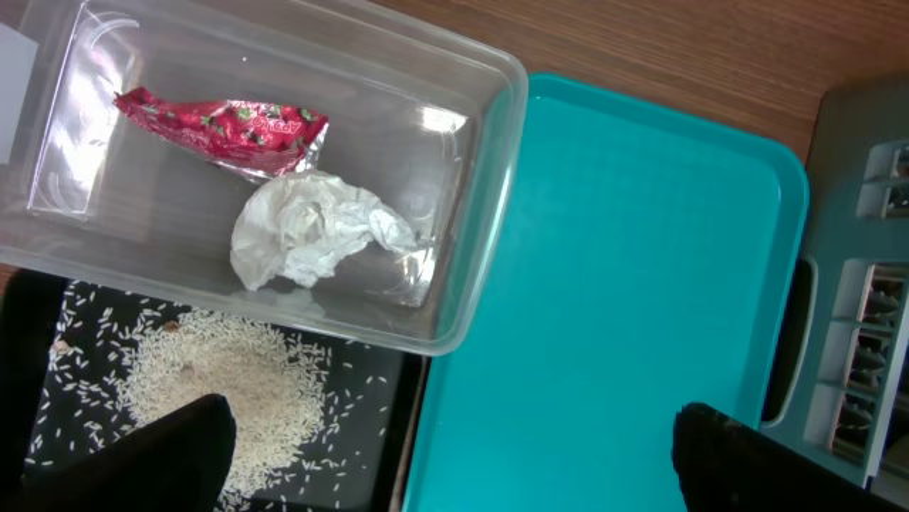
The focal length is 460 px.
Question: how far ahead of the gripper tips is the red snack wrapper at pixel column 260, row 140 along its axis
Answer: 25.9 centimeters

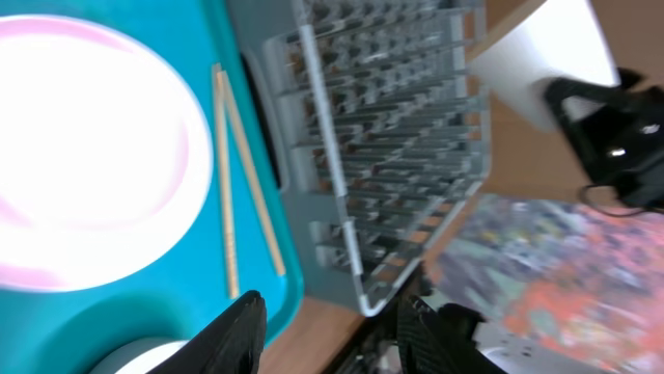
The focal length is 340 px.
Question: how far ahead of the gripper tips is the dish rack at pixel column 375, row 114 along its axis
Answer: 42.3 centimeters

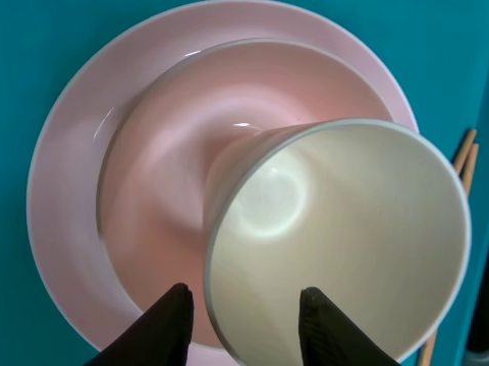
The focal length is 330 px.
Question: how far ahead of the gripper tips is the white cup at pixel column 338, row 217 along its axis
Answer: 5.2 centimeters

